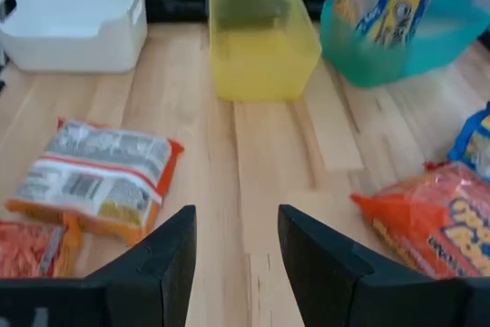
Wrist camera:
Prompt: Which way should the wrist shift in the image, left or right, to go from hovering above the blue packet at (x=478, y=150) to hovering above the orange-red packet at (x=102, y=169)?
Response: left

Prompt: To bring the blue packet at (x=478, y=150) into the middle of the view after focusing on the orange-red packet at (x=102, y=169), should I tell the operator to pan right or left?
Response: right

